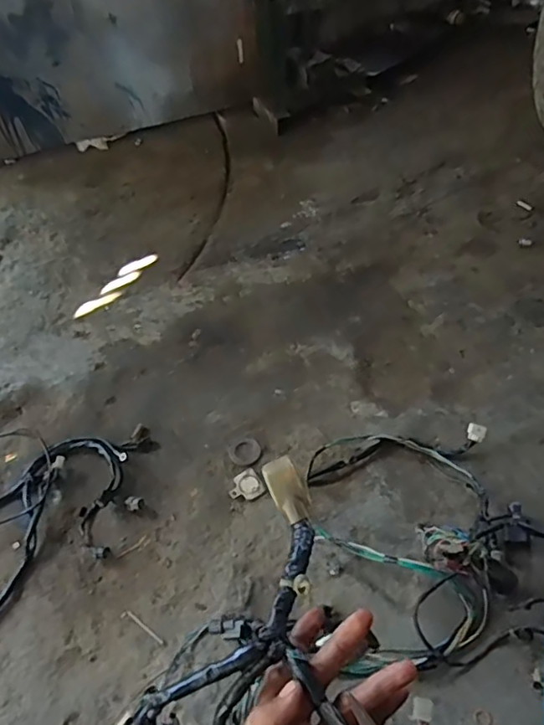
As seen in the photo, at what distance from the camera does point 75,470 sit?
959 mm

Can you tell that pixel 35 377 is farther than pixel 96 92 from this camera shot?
No

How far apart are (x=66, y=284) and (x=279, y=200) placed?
56.2cm

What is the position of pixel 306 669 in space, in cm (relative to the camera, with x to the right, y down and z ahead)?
(2.3, 20.6, 37.6)

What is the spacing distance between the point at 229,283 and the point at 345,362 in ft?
1.098

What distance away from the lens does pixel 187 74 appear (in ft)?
5.280

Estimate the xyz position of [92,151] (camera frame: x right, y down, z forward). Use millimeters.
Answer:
(-516, -607, 1612)

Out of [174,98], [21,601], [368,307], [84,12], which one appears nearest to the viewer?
[21,601]

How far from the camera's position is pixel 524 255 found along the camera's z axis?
1.246 meters

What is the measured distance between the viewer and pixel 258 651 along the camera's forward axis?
38.2cm

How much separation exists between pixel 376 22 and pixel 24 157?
1.293 metres

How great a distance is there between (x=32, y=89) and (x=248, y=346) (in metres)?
0.978

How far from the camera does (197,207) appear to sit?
1.418 meters

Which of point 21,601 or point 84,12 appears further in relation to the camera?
point 84,12

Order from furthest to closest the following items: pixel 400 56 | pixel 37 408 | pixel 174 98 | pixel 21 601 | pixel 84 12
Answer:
pixel 400 56 > pixel 174 98 > pixel 84 12 > pixel 37 408 > pixel 21 601

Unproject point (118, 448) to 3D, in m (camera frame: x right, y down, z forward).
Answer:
(-0.264, 0.147, 0.963)

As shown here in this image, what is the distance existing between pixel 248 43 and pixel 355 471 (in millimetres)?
1302

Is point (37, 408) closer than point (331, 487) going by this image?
No

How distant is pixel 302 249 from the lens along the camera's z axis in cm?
131.1

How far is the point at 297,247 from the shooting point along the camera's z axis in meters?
1.309

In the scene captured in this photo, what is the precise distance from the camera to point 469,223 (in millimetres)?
1335

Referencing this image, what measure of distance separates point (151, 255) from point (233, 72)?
0.728 m

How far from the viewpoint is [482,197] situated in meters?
1.418
